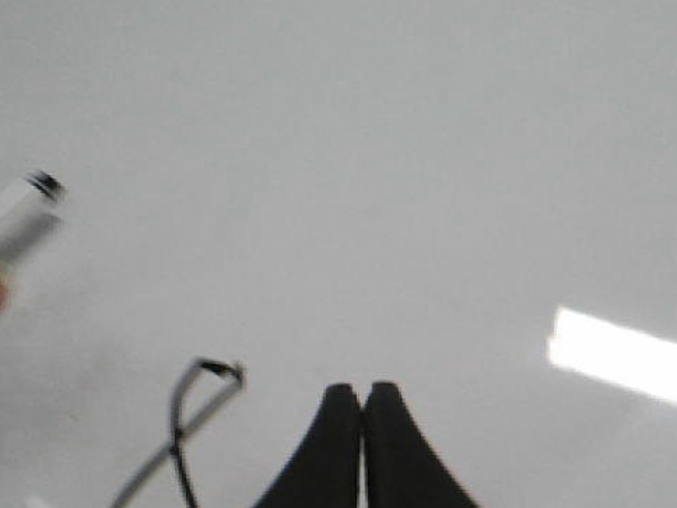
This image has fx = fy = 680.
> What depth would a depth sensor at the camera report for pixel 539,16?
Approximately 34.6 cm.
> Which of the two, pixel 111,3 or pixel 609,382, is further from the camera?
It would be pixel 111,3.
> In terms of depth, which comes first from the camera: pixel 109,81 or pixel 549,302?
Pixel 549,302 is closer to the camera.
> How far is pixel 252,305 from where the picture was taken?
28.8 cm.
